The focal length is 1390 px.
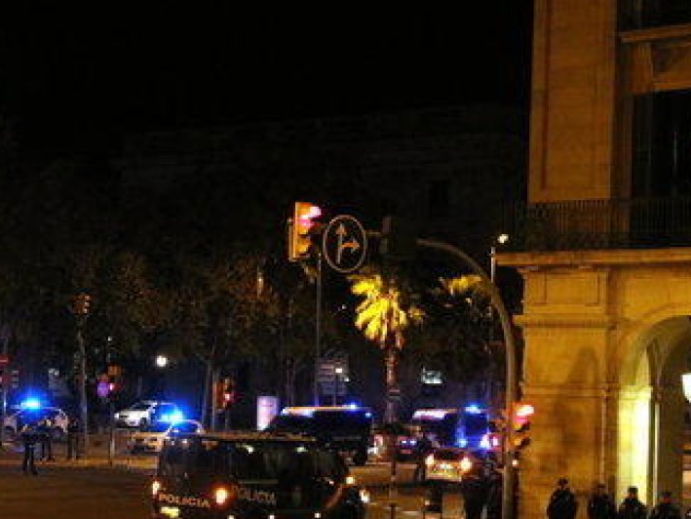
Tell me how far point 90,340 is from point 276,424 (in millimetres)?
24551

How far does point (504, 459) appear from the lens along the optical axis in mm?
21912

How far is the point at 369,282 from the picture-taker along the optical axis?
2140 inches

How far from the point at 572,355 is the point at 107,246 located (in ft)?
119

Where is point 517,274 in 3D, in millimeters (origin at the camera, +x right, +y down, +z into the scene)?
(6730, 593, 54510)

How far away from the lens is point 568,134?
24457mm

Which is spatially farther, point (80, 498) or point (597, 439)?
point (80, 498)

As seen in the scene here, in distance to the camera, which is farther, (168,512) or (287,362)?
(287,362)

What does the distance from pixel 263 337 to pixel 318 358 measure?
1111 centimetres

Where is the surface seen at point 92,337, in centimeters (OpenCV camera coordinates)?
(-1217, 372, 6707)

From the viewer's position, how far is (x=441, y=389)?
2765 inches

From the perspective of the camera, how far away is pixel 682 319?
80.3 ft

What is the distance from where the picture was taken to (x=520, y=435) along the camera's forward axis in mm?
21538

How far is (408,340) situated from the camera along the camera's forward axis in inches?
2251

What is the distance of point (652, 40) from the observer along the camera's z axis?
23528 mm

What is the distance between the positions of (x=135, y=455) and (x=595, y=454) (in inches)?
1228

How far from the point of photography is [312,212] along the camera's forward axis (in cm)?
2348

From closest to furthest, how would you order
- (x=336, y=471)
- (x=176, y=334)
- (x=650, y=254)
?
(x=650, y=254), (x=336, y=471), (x=176, y=334)

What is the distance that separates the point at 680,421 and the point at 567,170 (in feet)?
17.6

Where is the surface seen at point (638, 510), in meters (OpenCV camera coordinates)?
(4.79, 4.10, 22.63)

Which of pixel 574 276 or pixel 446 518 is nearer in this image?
pixel 574 276

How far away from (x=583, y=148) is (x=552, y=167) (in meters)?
0.68

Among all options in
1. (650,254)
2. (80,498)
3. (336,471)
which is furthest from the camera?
(80,498)
